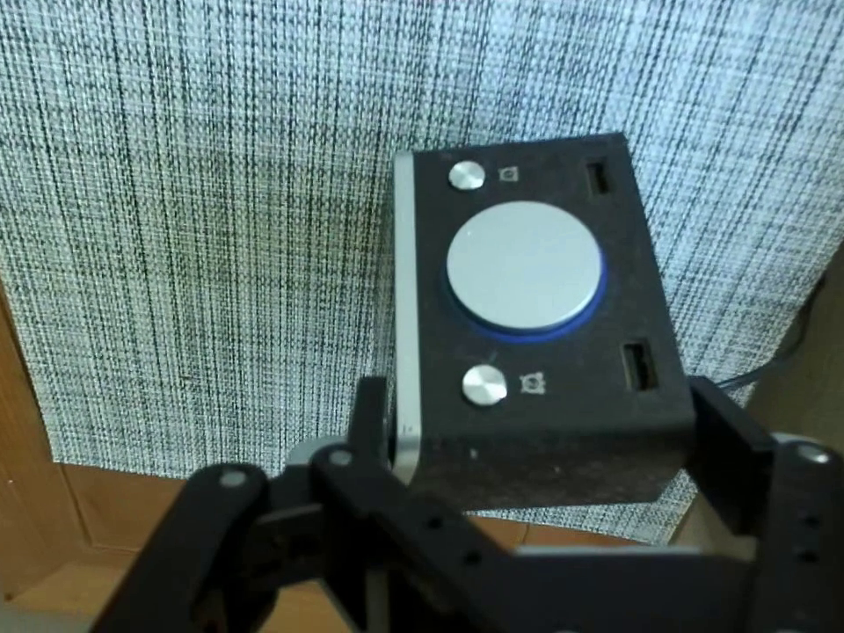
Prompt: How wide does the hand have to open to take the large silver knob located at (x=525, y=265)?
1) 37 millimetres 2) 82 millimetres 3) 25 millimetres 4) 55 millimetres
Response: 1) 37 millimetres

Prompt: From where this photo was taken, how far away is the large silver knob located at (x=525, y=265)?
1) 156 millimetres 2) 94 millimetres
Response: 1) 156 millimetres

